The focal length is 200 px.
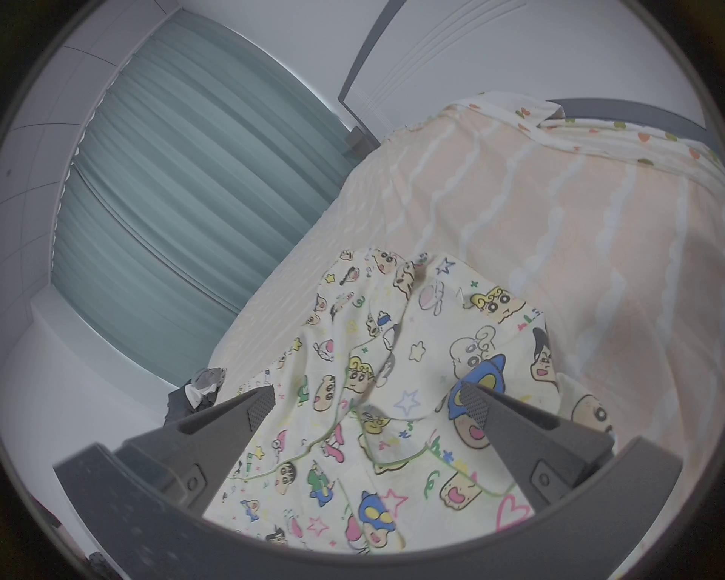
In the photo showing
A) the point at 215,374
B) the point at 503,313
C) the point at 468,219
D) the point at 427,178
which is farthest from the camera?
the point at 215,374

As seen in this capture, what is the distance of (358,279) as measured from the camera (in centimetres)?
33.1

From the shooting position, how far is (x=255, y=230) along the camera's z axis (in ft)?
4.474

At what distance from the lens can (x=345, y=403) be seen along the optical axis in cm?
19.2

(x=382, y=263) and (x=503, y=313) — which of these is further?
(x=382, y=263)

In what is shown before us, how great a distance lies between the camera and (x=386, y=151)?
0.463 meters

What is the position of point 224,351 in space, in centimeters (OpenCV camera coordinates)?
(-81.2, 36.2, 98.4)

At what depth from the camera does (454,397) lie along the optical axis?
0.124 meters

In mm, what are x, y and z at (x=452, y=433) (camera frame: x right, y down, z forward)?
(63, 99, 109)

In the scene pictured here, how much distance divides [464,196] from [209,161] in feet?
5.495

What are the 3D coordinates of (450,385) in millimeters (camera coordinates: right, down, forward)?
(70, 75, 138)

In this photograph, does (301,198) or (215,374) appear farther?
(301,198)

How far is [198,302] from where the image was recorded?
4.747 feet

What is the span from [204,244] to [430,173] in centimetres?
169.3

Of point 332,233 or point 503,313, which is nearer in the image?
point 503,313

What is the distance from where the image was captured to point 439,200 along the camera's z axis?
0.250 metres

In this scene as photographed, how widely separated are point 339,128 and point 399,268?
155.3cm

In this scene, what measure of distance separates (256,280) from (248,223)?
474mm

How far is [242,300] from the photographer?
1571 mm

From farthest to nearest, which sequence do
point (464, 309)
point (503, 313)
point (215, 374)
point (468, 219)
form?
point (215, 374) → point (468, 219) → point (464, 309) → point (503, 313)

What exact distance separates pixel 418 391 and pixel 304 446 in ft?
0.541

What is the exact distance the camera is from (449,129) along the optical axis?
0.891 ft

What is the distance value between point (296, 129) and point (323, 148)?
9.73 inches
